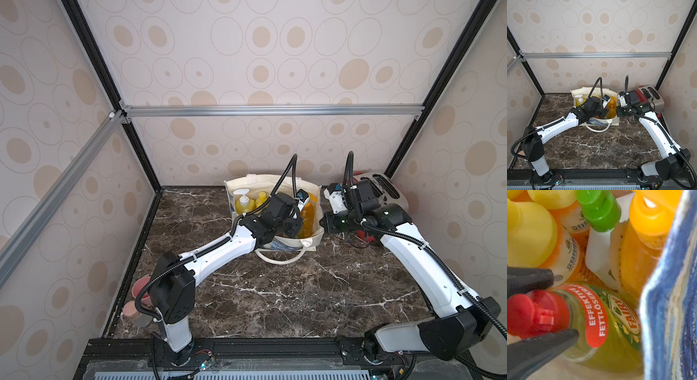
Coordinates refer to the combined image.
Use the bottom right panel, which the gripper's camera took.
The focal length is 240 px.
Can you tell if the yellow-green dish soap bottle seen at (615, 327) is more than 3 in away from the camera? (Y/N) Y
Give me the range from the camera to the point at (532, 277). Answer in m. 0.143 m
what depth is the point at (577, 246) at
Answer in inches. 9.8 in
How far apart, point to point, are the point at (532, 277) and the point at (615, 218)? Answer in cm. 8.2 cm
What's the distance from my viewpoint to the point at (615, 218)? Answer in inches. 7.6 in
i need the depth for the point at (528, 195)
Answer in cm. 24.1 cm
